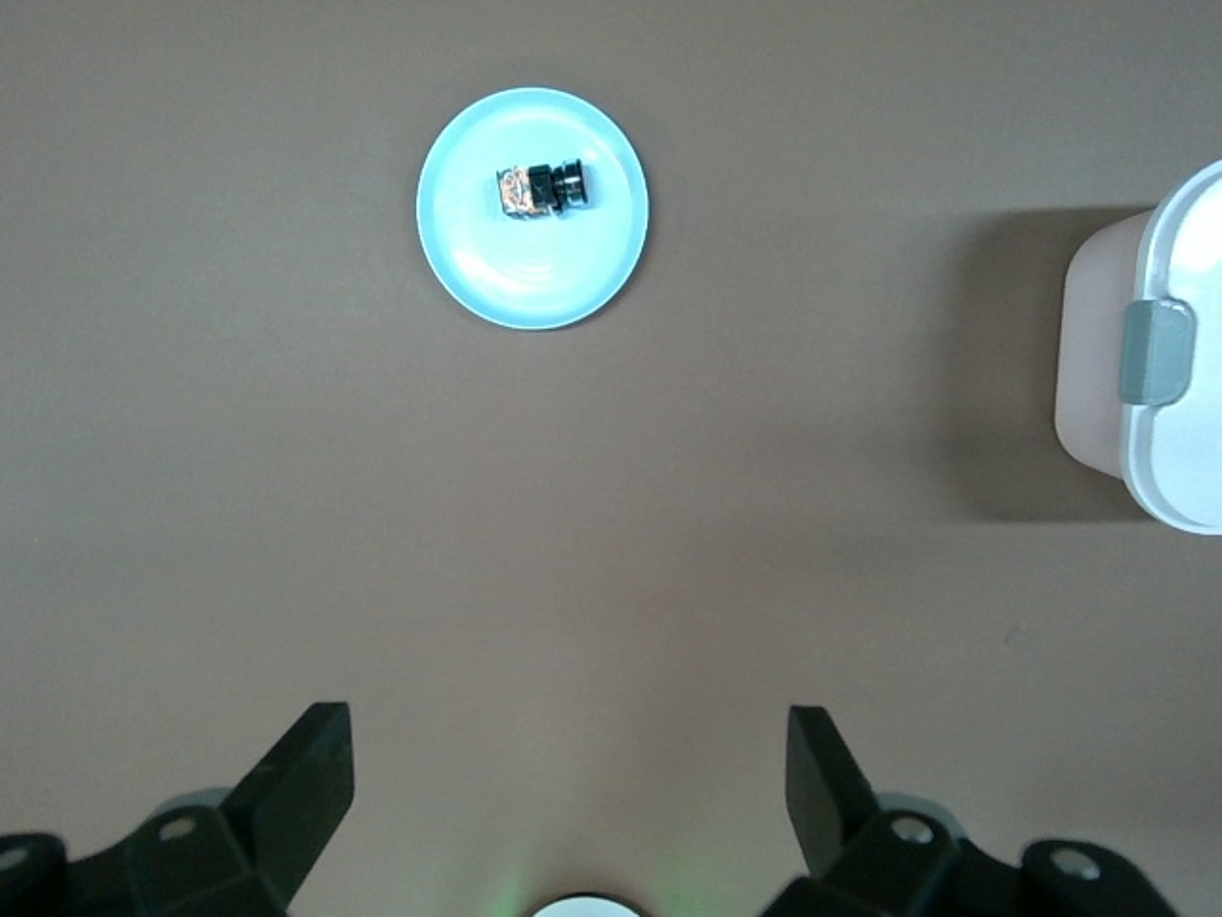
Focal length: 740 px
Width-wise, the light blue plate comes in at 18.6 cm.
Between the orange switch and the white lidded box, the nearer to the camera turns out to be the white lidded box.
